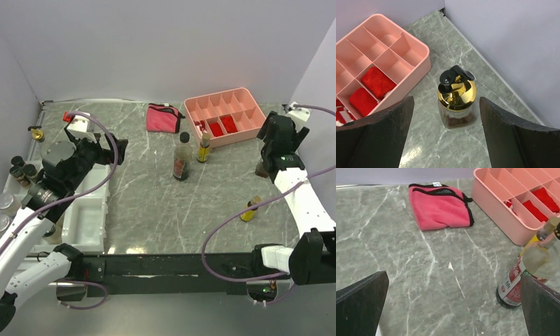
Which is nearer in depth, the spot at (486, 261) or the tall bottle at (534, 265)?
The tall bottle at (534, 265).
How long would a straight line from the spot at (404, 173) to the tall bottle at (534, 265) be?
About 45.7 centimeters.
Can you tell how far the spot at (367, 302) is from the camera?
About 12.1 centimeters.
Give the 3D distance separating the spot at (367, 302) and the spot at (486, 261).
About 45.3 centimeters.
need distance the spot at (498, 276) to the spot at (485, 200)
About 20.9 centimeters.
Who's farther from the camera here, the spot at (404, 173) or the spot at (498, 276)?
The spot at (404, 173).
